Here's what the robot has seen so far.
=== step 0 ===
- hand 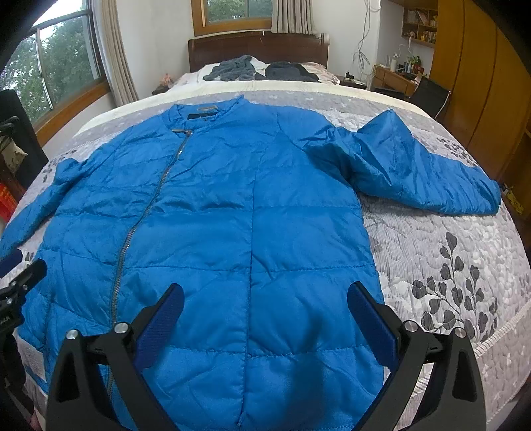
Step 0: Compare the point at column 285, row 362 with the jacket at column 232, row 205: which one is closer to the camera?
The point at column 285, row 362
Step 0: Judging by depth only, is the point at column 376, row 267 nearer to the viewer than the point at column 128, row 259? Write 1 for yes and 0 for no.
0
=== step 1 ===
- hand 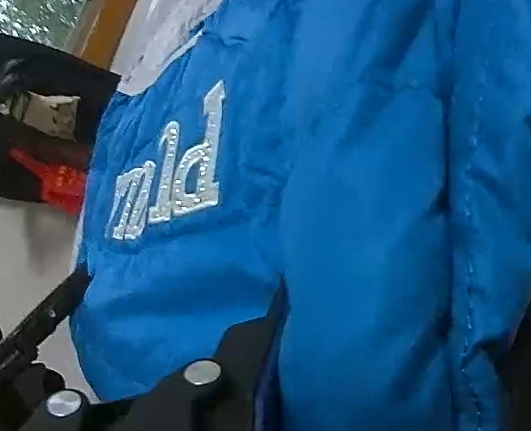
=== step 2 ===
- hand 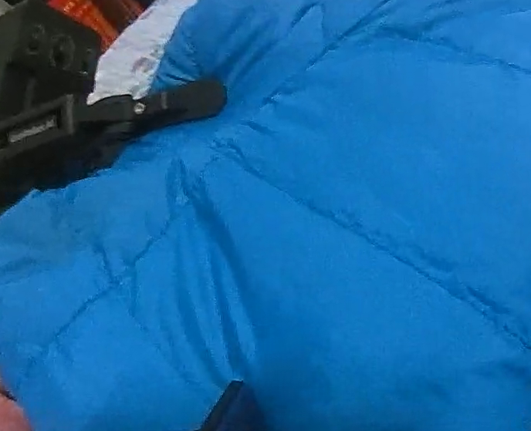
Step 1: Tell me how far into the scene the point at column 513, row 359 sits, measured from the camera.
81 mm
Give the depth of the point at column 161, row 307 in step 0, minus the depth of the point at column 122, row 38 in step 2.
-644 mm
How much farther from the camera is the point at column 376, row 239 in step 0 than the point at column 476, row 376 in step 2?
91 mm
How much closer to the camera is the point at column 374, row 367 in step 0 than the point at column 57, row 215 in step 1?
1637 mm
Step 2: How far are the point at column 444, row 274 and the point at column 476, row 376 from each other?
28 mm
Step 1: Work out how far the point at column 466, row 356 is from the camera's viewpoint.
84 mm
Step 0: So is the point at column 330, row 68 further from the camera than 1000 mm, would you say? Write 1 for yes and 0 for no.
1
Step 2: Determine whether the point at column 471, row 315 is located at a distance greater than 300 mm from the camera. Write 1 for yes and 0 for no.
0
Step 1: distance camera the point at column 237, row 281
164 mm
